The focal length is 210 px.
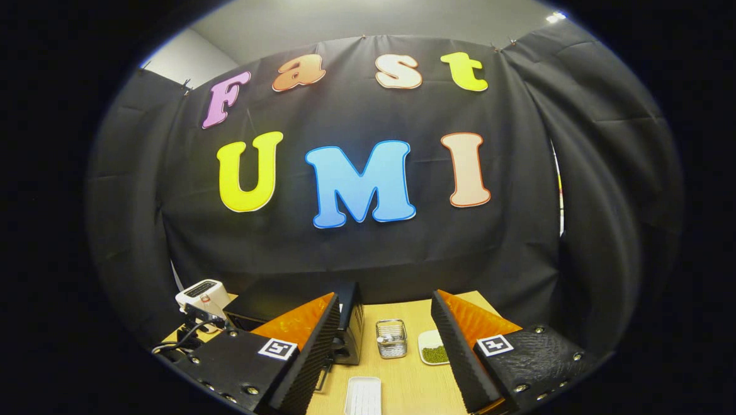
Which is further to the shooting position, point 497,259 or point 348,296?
point 497,259

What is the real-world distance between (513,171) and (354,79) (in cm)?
73.1

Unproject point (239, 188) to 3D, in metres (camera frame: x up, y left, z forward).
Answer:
(0.082, 0.478, 0.634)

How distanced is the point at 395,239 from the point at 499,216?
1.340 feet

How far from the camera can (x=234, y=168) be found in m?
0.627

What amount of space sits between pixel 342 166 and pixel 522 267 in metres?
0.820

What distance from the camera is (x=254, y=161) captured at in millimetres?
635

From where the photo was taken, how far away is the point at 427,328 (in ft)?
1.577

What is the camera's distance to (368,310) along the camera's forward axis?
633 mm

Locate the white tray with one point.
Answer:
(363, 397)

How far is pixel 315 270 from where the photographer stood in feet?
2.222

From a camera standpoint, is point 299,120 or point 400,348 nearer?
point 400,348

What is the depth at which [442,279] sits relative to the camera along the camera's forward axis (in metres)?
0.660

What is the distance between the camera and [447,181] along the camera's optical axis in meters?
0.646

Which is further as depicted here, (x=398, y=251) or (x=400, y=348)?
(x=398, y=251)

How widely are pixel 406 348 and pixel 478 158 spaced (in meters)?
0.730

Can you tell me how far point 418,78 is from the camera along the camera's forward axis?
629 millimetres

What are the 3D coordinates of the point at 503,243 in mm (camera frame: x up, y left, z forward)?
(-154, -516, 634)

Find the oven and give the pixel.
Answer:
[350,323]
